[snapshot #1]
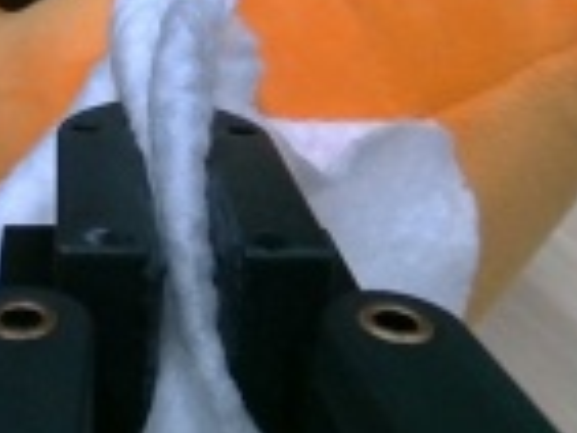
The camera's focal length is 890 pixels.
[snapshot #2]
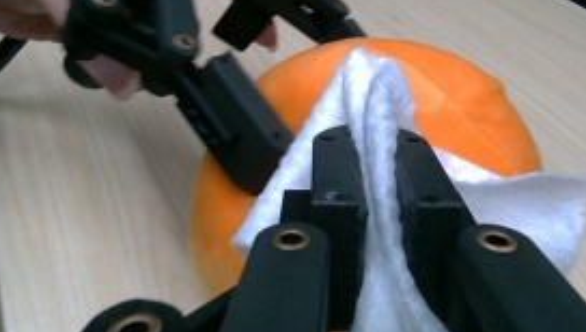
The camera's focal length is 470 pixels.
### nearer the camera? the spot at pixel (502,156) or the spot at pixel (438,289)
the spot at pixel (438,289)

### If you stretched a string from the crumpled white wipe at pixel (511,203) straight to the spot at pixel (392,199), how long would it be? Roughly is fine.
approximately 26 millimeters

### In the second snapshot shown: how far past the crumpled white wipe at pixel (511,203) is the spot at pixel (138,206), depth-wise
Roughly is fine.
approximately 160 millimeters

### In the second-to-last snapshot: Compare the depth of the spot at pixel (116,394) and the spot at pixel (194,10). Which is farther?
the spot at pixel (194,10)

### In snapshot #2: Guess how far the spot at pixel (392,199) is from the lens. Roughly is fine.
approximately 87 millimeters

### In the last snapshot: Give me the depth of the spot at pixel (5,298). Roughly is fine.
approximately 211 millimeters

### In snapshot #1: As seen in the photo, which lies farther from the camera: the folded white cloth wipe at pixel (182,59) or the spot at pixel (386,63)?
the spot at pixel (386,63)

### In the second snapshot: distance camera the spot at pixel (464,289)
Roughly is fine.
approximately 64 millimeters

